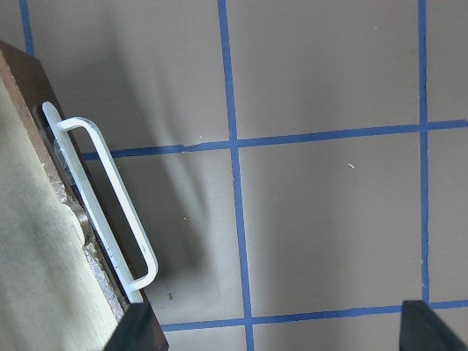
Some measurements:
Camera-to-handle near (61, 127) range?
36.5 centimetres
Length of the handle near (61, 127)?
16.7 centimetres
